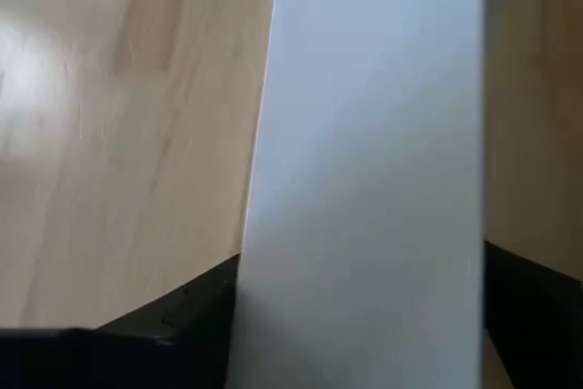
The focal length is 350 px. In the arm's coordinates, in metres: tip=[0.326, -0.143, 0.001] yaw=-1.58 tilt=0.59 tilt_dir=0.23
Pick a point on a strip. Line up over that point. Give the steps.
Strip: pixel (364, 238)
Going straight down, the gripper lands at: (367, 258)
Error right in the picture ≈ 0.002 m
Error up in the picture ≈ 0.003 m
Picture right, in the arm's axes = (cos(yaw), sin(yaw)) = (cos(-1.58), sin(-1.58)) = (-0.009, -1.000)
Picture up, in the arm's axes = (-sin(yaw), cos(yaw)) = (1.000, -0.009)
Move = error right × picture right + error up × picture up = 0.002 × (-0.009, -1.000) + 0.003 × (1.000, -0.009) = (0.003, -0.002) m
Target = tip + move = (0.326, -0.143) + (0.003, -0.002) = (0.329, -0.145) m
Distance to move = √(0.003² + (-0.002)²) = 0.004 m
Lined up already (within 0.02 m)? 0.004 < 0.02, so yes
